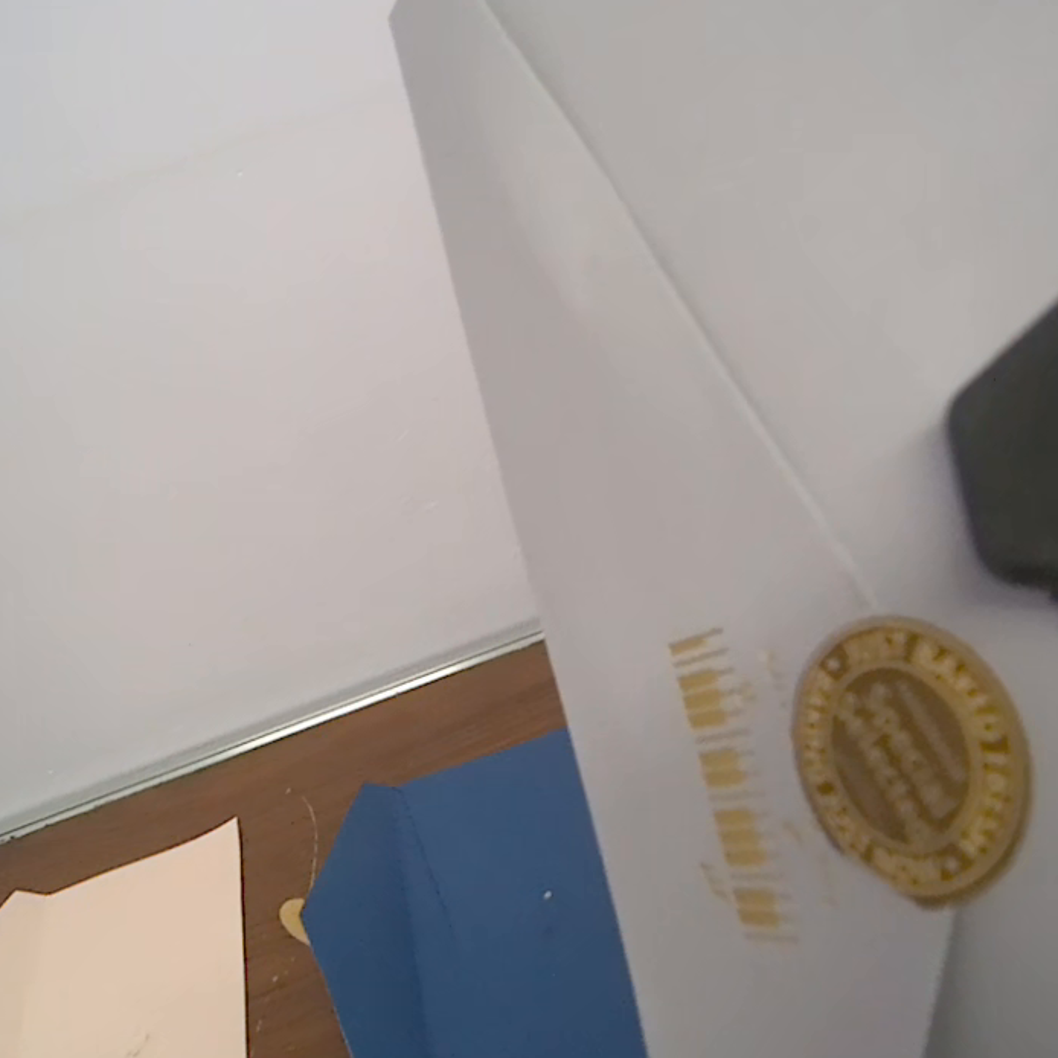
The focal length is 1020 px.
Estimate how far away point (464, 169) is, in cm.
12.6
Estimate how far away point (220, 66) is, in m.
0.472
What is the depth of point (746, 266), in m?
0.100
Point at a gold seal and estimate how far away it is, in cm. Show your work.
Location: (909, 761)
Endpoints: (802, 676), (1025, 835)
Apparent size = √((1025 − 802)² + (835 − 676)²) = 274 px
True size ≈ 2.1 cm
Depth = focal length × true size / apparent size = 1020 × 2.1 / 274 = 7.8 cm
